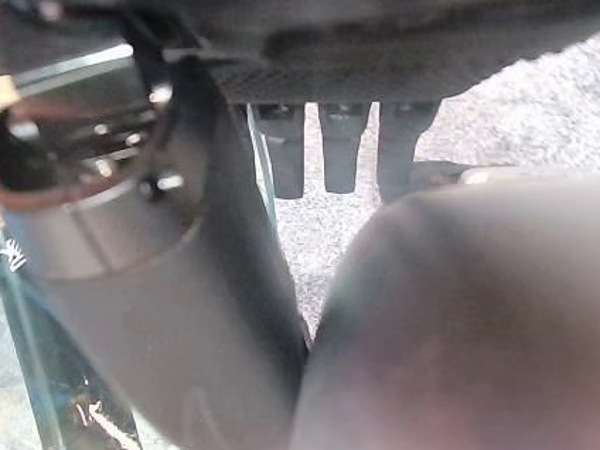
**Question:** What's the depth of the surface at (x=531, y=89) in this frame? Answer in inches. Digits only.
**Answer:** 21.5

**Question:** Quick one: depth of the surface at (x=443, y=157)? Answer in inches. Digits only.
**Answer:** 23.3

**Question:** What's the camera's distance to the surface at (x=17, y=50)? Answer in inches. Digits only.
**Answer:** 2.2

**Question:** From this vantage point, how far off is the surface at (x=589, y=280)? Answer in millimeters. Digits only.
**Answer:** 109

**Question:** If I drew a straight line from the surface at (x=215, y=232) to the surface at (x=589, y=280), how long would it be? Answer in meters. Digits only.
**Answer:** 0.098

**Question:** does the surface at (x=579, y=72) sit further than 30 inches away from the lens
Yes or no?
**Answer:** No.

